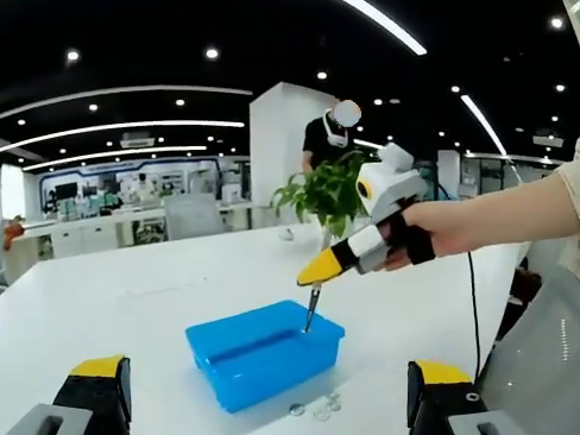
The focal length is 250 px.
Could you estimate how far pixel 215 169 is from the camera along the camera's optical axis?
16.040ft

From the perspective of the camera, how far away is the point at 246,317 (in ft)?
1.040

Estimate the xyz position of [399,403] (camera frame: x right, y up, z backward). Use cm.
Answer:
(12.6, -19.7, -19.8)

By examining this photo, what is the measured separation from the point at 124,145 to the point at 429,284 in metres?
5.532

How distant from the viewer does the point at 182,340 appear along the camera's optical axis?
32.3cm

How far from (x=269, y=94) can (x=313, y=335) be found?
3428 mm

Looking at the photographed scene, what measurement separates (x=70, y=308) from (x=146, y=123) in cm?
467.0

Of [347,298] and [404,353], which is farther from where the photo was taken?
[347,298]

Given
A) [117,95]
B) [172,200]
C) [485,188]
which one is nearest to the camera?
[172,200]

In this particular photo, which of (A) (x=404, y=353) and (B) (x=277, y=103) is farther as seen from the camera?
(B) (x=277, y=103)

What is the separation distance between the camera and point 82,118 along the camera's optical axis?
309.0 centimetres

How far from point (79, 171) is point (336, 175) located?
5557 millimetres

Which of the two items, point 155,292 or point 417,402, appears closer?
point 417,402

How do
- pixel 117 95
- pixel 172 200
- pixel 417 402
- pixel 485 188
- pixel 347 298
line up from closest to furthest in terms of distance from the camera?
pixel 417 402
pixel 347 298
pixel 172 200
pixel 117 95
pixel 485 188

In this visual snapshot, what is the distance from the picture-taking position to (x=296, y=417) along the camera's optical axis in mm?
193

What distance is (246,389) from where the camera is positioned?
0.198m

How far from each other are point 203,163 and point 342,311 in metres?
5.060

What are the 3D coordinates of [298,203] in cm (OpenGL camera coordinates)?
(3.0, 4.6, -84.8)

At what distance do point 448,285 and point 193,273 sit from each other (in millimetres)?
663

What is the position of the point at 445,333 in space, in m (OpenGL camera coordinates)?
(0.258, -0.180, -0.320)

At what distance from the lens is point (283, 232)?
3.467 ft

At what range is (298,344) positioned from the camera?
326 millimetres

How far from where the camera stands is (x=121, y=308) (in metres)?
0.400
